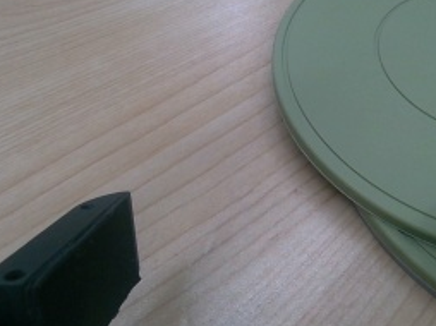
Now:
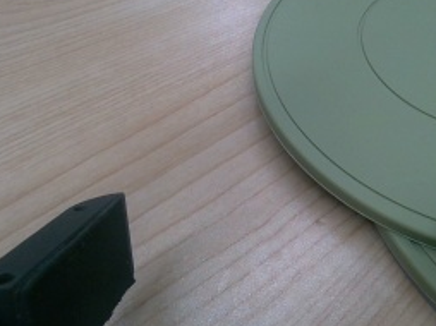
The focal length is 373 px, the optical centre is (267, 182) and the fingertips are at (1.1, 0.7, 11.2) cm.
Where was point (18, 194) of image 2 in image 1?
[27, 173]
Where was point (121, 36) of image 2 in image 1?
[119, 33]
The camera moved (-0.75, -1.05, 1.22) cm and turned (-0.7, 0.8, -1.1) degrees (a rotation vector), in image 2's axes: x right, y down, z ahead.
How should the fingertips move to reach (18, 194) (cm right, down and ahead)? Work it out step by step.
Match in image 1: (27, 173)
Lens distortion: small
With the camera's turn undone = (27, 173) rotated by (0.7, -0.8, 1.1) degrees = (20, 164)
Disparity in y = 164 - 194 = -30 px
Pixels from centre = 164 - 182 = -18 px
Depth = (focal length * move down - pixels from centre * move ahead) / disparity = (373 * (-1.05) - (-18) * 1.22) / (-30) = (-391.65 - (-21.96)) / (-30) = -369.69 / (-30) = 12.3 cm
Right of the camera = (x - centre x) * depth / focal length = (18 - 267) * 12.3 / 373 = -8.2 cm
Down from the camera = (y - centre y) * depth / focal length = (194 - 182) * 12.3 / 373 = 0.4 cm
Offset = (right, down, depth) - fingertips = (-8.2, 0.4, 12.3) - (1.1, 0.7, 11.2) = (-9.3, -0.3, 1.1) cm
Between the fingers? no
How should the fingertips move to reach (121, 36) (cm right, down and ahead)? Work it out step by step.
Match in image 1: (119, 33)
Lens distortion: small
With the camera's turn undone = (119, 33) rotated by (0.7, -0.8, 1.1) degrees = (115, 24)
Disparity in y = 24 - 36 = -12 px
Pixels from centre = 24 - 182 = -158 px
Depth = (focal length * move down - pixels from centre * move ahead) / disparity = (373 * (-1.05) - (-158) * 1.22) / (-12) = (-391.65 - (-192.76)) / (-12) = -198.89 / (-12) = 16.6 cm
Right of the camera = (x - centre x) * depth / focal length = (121 - 267) * 16.6 / 373 = -6.5 cm
Down from the camera = (y - centre y) * depth / focal length = (36 - 182) * 16.6 / 373 = -6.5 cm
Offset = (right, down, depth) - fingertips = (-6.5, -6.5, 16.6) - (1.1, 0.7, 11.2) = (-7.6, -7.2, 5.4) cm
Between the fingers? no
